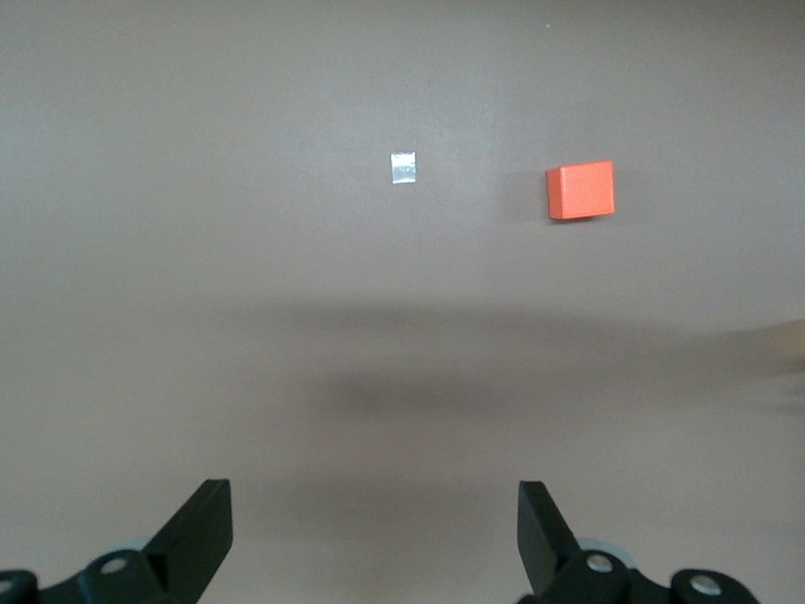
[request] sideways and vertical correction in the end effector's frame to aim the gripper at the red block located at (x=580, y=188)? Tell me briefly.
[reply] You'd move 17.2 centimetres to the right and 14.8 centimetres up.
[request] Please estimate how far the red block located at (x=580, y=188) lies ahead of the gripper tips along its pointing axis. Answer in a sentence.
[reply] In the gripper's forward direction, the gap from the tips to the red block located at (x=580, y=188) measures 30.4 centimetres.
